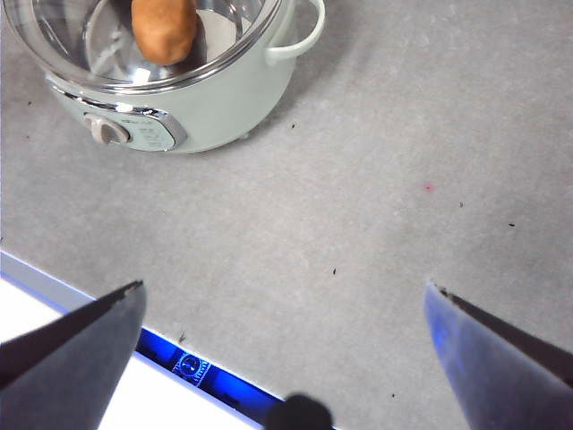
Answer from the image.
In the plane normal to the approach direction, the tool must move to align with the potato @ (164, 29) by 4.5 in to the left and 3.7 in up.
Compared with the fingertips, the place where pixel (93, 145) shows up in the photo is higher.
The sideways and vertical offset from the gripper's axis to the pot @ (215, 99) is 2.6 in to the left and 1.5 in up.
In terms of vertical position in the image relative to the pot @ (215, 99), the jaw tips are further down.
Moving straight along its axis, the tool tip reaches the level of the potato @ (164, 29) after 11.1 in.
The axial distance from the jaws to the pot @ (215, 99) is 9.4 in.
